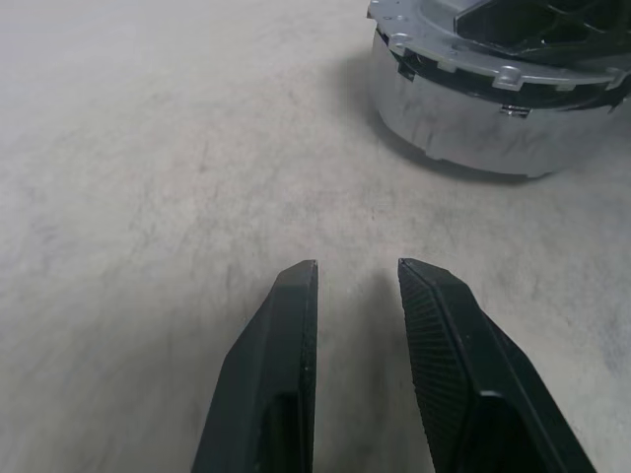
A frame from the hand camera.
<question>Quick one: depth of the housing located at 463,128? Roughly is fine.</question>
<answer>approx. 0.11 m</answer>
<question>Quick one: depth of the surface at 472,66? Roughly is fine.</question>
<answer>approx. 0.10 m</answer>
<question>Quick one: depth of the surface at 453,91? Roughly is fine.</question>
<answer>approx. 0.11 m</answer>
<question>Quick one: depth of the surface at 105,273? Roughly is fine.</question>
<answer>approx. 0.11 m</answer>
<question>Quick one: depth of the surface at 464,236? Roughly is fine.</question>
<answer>approx. 0.12 m</answer>
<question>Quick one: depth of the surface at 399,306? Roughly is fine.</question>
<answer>approx. 0.10 m</answer>
